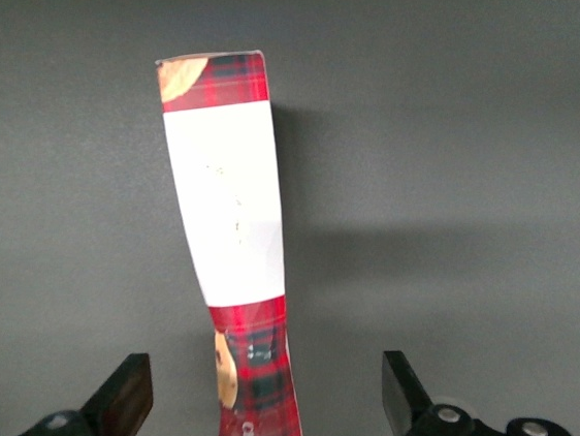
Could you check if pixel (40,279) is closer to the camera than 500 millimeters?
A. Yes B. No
A
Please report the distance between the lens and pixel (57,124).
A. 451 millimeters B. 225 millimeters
B
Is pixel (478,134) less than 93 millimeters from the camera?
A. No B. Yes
A
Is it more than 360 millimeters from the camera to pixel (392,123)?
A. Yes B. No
B
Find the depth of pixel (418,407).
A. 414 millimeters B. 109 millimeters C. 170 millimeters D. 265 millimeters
B
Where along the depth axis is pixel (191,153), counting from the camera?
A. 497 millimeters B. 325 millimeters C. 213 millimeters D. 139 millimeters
D
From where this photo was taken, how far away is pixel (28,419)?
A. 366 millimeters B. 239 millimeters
B
